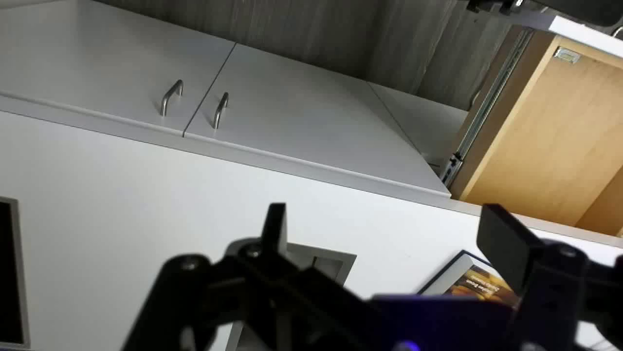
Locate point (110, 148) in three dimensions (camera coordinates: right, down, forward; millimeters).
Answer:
(-262, -37, 460)

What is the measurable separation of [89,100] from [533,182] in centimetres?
81.0

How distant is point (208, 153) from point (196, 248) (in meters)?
0.160

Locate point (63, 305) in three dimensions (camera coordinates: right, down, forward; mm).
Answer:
(-414, 212, 589)

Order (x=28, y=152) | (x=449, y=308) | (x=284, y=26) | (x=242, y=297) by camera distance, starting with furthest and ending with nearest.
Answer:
(x=284, y=26) > (x=28, y=152) > (x=242, y=297) > (x=449, y=308)

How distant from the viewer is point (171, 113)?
0.544 meters

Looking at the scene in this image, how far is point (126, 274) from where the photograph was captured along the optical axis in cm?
56.5

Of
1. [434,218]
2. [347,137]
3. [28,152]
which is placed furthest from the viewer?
[347,137]

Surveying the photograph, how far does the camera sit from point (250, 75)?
0.882 meters

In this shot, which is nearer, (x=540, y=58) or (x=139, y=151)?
(x=139, y=151)

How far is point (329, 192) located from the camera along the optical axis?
520mm

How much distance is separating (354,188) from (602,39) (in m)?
0.408

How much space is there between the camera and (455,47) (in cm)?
137.5

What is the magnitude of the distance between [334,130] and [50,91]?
0.457 m

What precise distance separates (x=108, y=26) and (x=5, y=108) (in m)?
0.540

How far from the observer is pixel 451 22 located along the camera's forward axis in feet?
4.363

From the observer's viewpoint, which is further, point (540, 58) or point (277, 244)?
point (540, 58)

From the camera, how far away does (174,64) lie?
76.5 centimetres

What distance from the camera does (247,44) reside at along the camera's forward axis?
1301 mm

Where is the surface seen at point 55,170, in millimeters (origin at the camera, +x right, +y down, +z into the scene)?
(-339, -9, 469)

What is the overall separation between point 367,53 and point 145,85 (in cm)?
93.5

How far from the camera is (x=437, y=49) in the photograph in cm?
137.2

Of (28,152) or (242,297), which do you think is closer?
(242,297)
